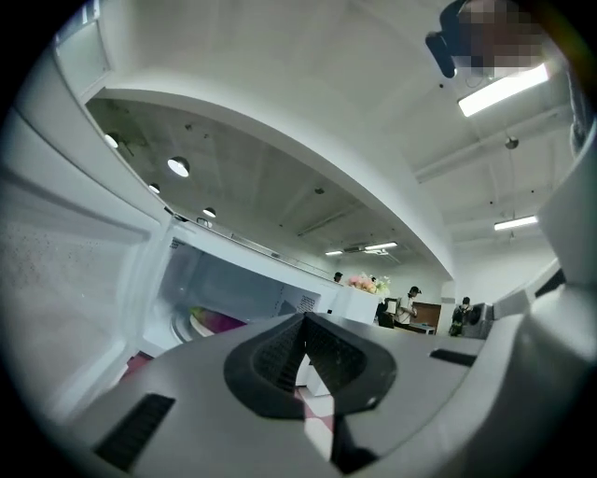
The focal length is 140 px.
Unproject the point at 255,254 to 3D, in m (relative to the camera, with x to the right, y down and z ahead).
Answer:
(-0.073, 0.023, 0.222)

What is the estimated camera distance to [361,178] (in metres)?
1.417

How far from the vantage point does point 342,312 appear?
0.252 metres

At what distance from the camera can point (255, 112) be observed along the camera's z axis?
1040mm

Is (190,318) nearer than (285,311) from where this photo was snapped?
Yes

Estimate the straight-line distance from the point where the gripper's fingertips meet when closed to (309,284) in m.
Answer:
0.149

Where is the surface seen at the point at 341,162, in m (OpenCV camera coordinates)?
(0.434, -0.811, 1.330)

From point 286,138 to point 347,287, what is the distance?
1.383 meters

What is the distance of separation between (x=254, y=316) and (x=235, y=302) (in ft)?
0.262

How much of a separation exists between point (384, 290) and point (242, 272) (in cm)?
58.4

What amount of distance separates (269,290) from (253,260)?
11.33 inches

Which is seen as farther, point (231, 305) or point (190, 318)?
point (231, 305)

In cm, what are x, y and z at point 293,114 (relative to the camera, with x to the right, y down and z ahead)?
(-7.4, -135.6, 121.3)

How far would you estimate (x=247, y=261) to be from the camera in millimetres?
215

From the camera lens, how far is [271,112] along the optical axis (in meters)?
1.117

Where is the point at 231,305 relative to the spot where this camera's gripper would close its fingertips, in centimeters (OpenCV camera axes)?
(-23.2, 16.1, 30.1)

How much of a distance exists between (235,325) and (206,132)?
3.718 m

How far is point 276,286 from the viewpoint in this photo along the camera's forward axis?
0.478 metres

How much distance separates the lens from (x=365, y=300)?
10.56 inches

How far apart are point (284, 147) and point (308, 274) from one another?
1411 millimetres

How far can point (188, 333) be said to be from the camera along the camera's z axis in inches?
7.98

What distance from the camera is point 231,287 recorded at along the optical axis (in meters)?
0.421
